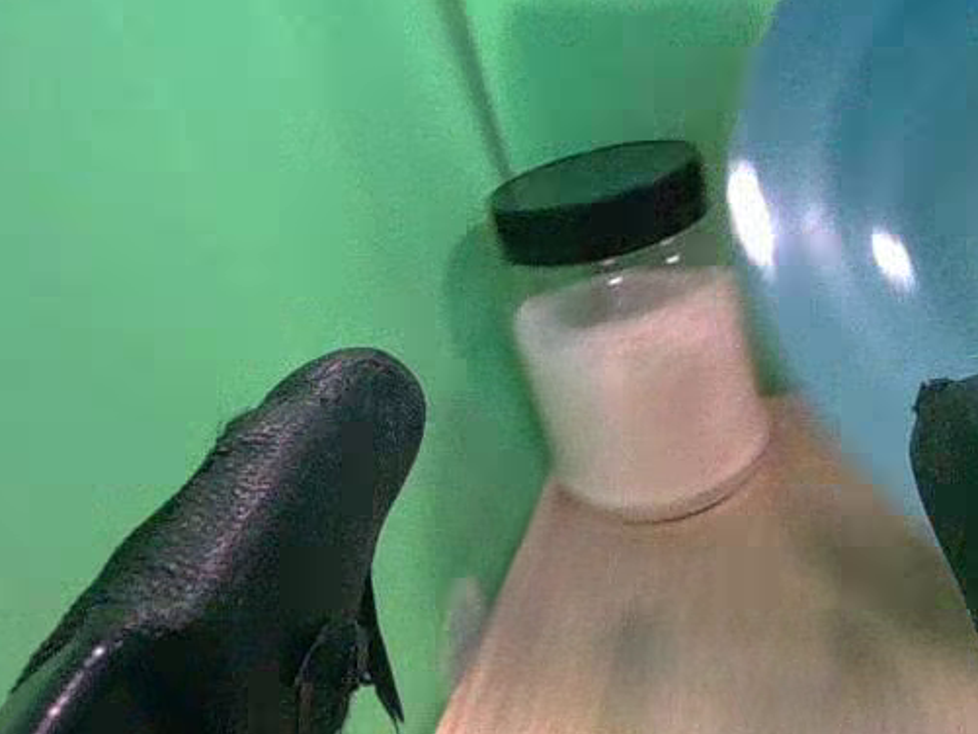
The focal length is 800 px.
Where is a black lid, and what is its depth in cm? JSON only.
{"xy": [600, 211], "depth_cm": 33.0}
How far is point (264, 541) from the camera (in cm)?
6.5
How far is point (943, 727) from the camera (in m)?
0.249
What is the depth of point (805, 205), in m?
0.238
